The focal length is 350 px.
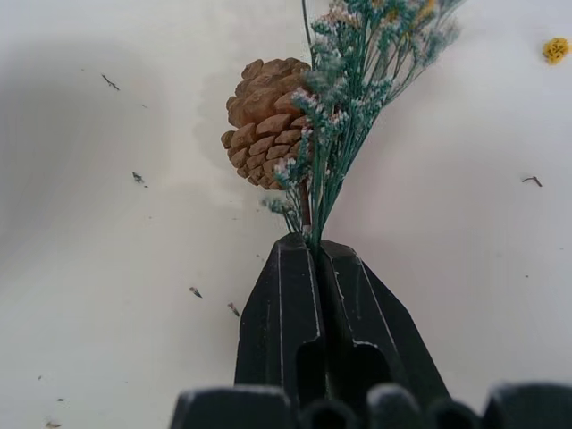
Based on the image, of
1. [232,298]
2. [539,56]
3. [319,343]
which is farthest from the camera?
[539,56]

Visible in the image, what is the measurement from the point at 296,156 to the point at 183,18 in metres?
0.102

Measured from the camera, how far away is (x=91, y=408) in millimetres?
108

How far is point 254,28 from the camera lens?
153 millimetres

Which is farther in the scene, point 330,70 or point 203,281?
point 203,281

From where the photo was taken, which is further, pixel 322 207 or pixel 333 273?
pixel 322 207

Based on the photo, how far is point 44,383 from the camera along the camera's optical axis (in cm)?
11.0

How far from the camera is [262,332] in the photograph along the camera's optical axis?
62 mm

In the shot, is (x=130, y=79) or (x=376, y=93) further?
(x=130, y=79)

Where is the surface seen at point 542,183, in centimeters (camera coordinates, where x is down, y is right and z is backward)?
(-1.2, 10.2, -13.6)

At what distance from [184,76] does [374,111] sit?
8.7cm

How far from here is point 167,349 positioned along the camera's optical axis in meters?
0.112

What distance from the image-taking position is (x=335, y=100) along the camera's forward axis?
0.091 m

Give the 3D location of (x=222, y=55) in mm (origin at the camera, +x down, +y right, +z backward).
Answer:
(-67, -25, -148)

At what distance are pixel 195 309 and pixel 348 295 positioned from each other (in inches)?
2.57

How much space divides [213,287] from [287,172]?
49 mm

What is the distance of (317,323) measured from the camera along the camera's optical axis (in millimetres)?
62

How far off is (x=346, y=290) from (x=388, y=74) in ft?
0.229

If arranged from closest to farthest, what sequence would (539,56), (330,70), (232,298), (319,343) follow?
1. (319,343)
2. (330,70)
3. (232,298)
4. (539,56)

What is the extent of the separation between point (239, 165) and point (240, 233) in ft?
0.092

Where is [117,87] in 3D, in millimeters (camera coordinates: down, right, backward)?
(-52, -67, -143)

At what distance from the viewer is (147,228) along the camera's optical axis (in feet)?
0.412

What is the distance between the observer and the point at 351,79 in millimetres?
95
